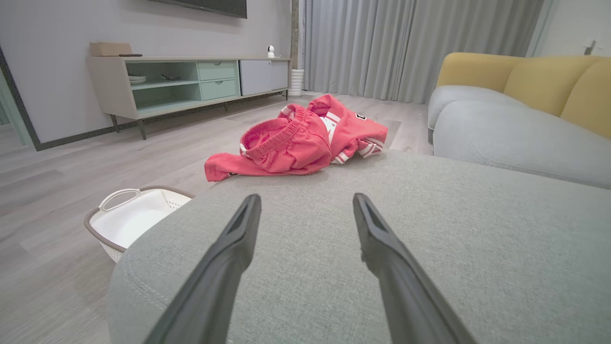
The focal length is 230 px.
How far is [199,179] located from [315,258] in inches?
41.14

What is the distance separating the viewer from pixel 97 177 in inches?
43.47

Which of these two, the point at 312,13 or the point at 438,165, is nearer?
the point at 438,165

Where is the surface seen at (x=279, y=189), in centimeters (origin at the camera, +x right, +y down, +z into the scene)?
(-3.9, 1.0, 33.9)

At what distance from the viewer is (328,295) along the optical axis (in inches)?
7.91

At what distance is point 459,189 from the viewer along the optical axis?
334mm

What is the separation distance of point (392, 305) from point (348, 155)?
339 millimetres

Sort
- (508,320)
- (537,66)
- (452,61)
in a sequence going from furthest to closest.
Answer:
(452,61) → (537,66) → (508,320)

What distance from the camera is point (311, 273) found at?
218mm

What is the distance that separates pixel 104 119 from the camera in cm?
161.8

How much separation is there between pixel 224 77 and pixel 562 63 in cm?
244.3

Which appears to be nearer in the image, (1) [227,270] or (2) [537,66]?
(1) [227,270]

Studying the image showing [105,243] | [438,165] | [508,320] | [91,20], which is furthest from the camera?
[91,20]

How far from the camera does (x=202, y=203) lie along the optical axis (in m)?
0.326

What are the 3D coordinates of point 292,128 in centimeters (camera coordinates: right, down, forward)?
(-2.1, -8.2, 35.5)

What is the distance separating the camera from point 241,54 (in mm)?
2577

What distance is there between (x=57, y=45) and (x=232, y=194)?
1.874 meters

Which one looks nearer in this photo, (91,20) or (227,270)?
(227,270)

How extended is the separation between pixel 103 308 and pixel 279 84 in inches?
108.04

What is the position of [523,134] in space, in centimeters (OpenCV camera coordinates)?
(66.7, -14.7, 69.1)

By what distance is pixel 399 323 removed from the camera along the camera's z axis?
6.1 centimetres

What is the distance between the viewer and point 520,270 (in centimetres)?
21.0

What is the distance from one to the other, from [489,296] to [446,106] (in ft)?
5.070
